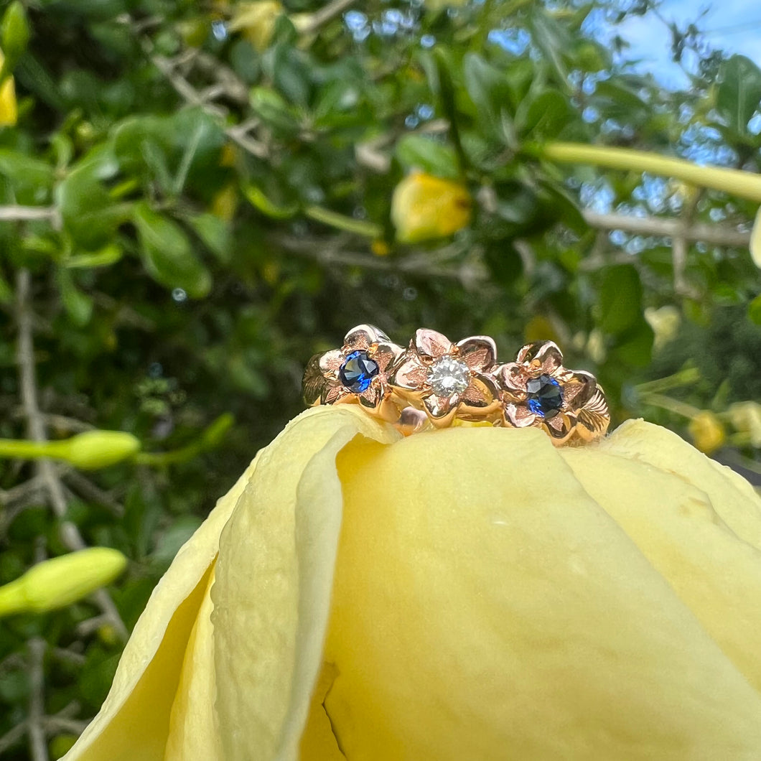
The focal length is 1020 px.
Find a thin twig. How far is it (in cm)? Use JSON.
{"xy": [40, 436], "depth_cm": 41.0}
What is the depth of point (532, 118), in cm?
33.6
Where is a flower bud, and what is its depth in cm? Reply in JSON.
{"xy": [98, 448], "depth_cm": 28.5}
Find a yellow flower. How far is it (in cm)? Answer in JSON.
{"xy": [429, 207], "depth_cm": 38.5}
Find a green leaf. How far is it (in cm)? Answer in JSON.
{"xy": [91, 202], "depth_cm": 34.1}
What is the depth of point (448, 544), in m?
0.188
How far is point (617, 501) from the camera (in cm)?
19.6
